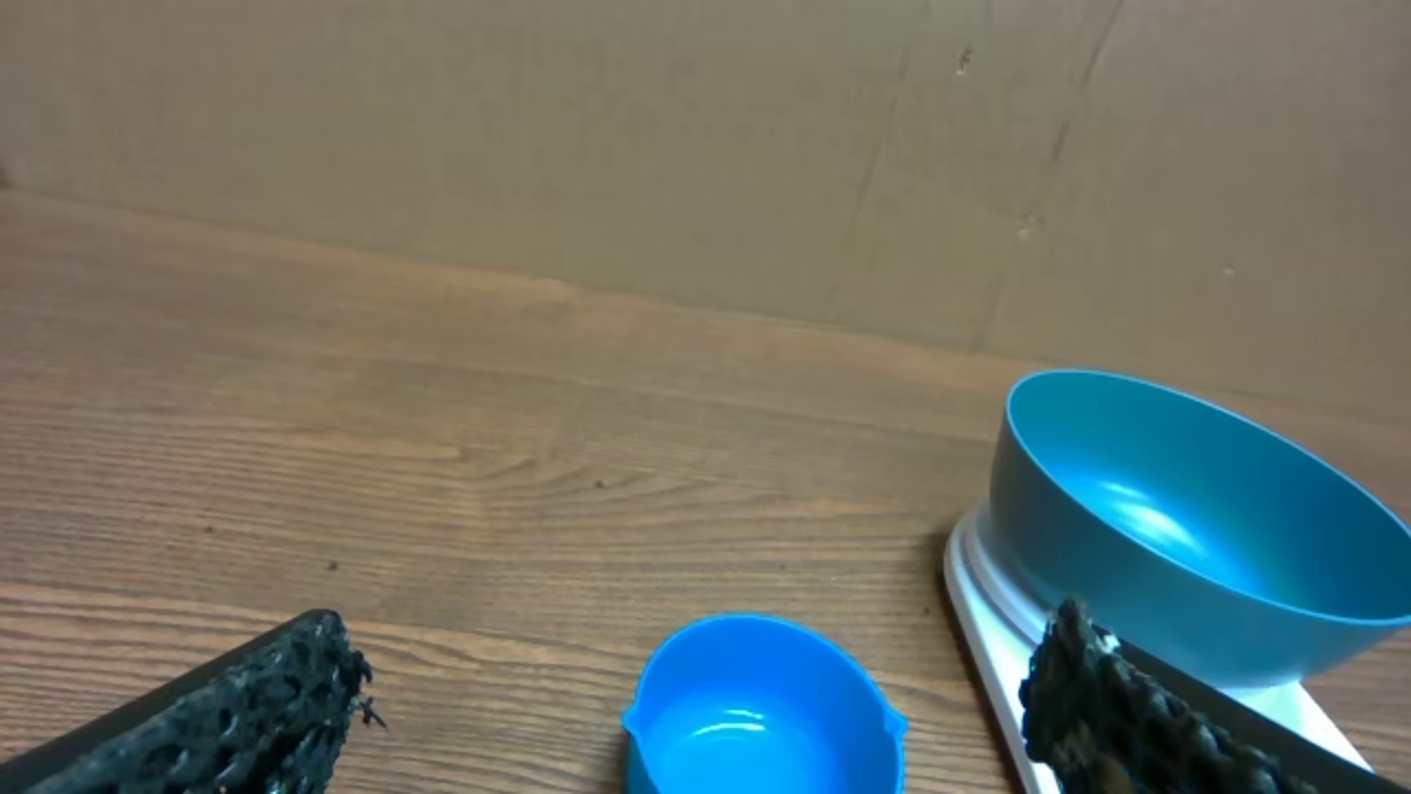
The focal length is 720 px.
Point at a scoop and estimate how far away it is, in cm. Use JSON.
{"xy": [759, 706], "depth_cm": 26.8}
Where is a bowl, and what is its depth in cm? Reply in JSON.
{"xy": [1178, 519], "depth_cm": 36.9}
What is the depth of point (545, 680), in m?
0.275
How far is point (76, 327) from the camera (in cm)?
41.2
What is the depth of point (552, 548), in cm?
33.5
